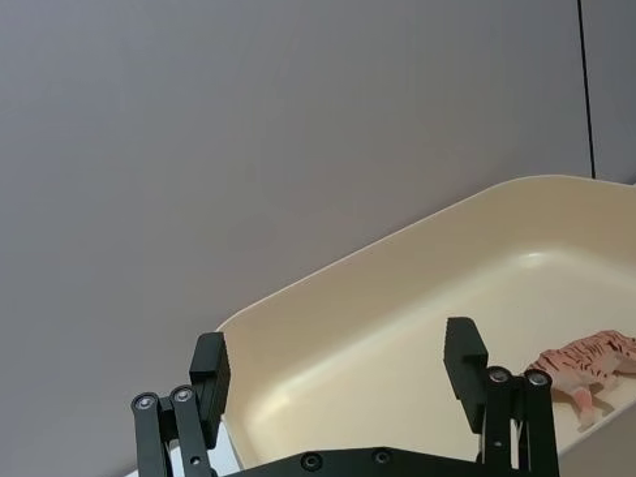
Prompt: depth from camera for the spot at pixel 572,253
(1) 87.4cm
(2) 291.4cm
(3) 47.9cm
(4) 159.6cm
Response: 3

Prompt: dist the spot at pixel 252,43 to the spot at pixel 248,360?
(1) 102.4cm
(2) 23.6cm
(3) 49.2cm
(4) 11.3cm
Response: 2

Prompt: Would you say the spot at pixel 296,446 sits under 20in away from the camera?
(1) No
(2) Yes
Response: 2

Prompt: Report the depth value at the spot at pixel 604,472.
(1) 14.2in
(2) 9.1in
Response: 2

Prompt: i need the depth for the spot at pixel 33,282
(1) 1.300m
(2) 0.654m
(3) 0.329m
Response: 3

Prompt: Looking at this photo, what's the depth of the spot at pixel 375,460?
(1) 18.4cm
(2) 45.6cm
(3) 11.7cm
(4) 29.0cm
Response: 3

